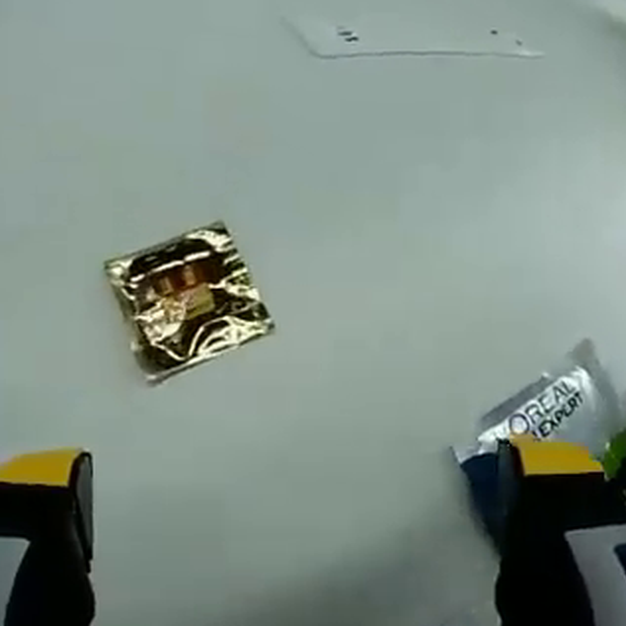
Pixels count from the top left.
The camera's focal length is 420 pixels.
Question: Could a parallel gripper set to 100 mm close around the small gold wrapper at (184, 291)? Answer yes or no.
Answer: Yes

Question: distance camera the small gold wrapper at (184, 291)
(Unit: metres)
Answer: 0.188

